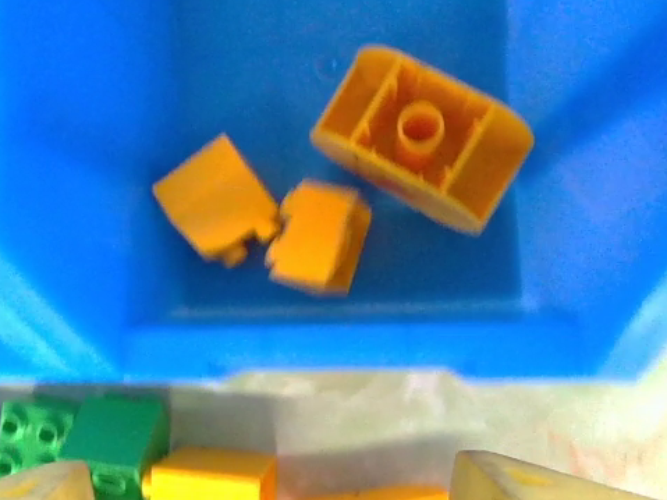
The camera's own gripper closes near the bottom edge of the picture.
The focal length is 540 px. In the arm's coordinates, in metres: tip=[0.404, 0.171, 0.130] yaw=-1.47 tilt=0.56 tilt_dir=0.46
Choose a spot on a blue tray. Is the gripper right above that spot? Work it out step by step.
Blue tray: at (21, 283)
Spot straight below the gripper: (337, 392)
Gap right in the picture ≈ -0.059 m
Gap up in the picture ≈ 0.037 m
Picture right, in the arm's axes = (cos(yaw), sin(yaw)) = (cos(-1.47), sin(-1.47)) = (0.101, -0.995)
Picture up, in the arm's axes = (-sin(yaw), cos(yaw)) = (0.995, 0.101)
Move = gap right · picture right + gap up · picture up = -0.059 · (0.101, -0.995) + 0.037 · (0.995, 0.101) = (0.031, 0.062) m
New position = tip + move = (0.404, 0.171) + (0.031, 0.062) = (0.435, 0.233) m
Distance to move = √(0.031² + 0.062²) = 0.069 m
Lined up (within 0.02 m)? 0.069 ≥ 0.02, so no
